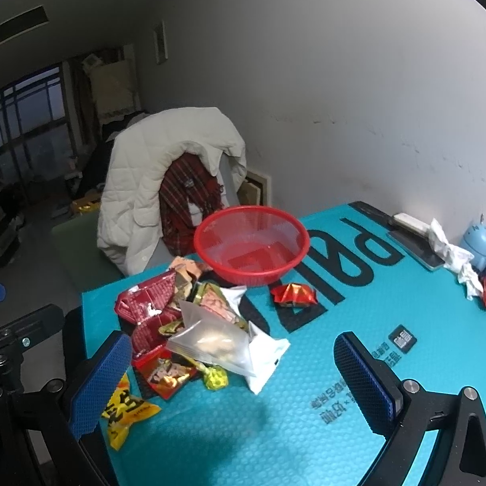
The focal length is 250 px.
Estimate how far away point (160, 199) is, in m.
0.825
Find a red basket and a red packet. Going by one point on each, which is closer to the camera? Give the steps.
Red basket: at (252, 244), depth: about 45.3 cm
Red packet: at (294, 295), depth: about 31.9 cm
Compare the depths: 31.9 < 45.3
Answer: red packet
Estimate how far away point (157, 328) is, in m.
0.269
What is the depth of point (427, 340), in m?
0.259
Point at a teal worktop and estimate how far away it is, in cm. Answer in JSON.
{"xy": [278, 448], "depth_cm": 19.1}
